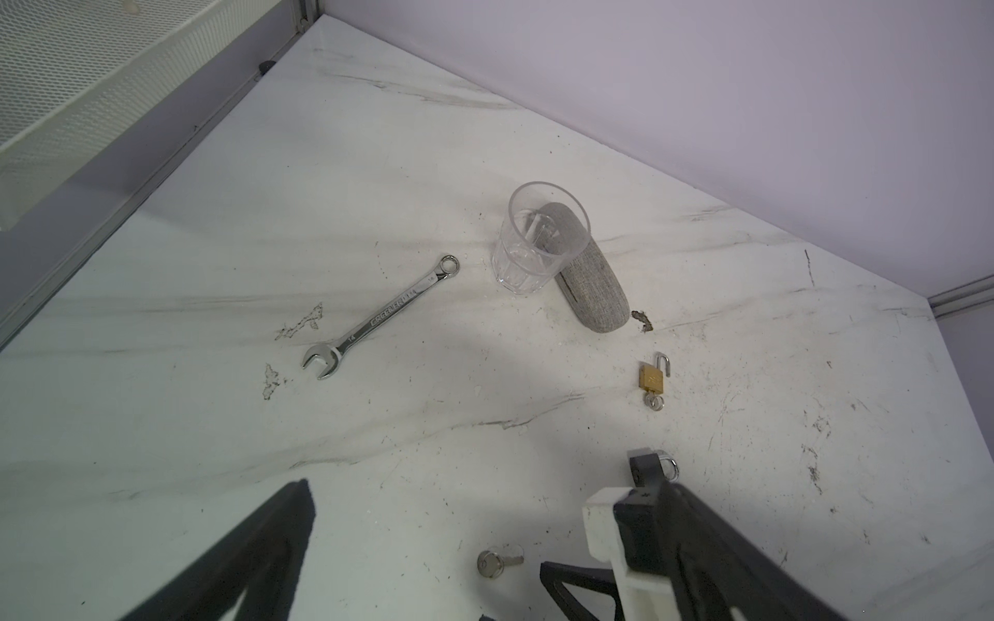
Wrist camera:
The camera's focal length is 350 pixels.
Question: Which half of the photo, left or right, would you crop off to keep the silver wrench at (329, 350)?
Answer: Right.

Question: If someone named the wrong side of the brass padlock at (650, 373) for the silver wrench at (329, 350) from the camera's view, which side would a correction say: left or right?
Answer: Left.

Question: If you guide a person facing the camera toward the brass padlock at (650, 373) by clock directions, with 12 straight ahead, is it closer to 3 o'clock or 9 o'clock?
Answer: 9 o'clock.

